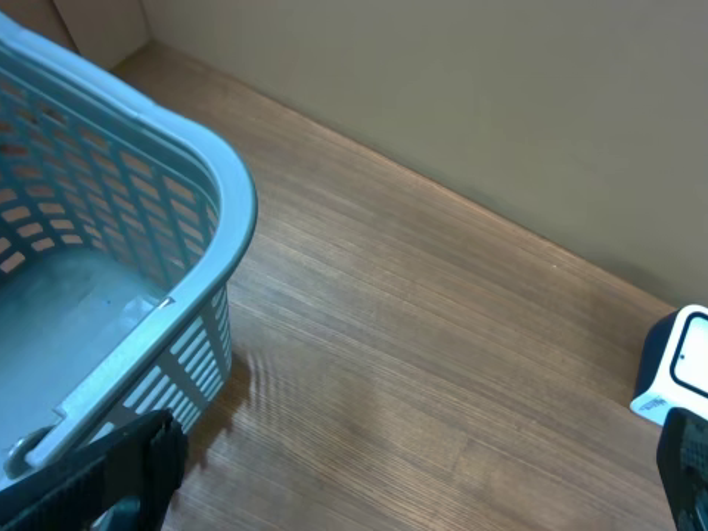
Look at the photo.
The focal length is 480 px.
1. Could you tell me how far to the left or right the basket at pixel (103, 196) is from the fingers in centimetres?
left 25.5
2. What's the along-axis gap between the gripper tips and the basket at pixel (103, 196) in centimetres? Number only.
29.6
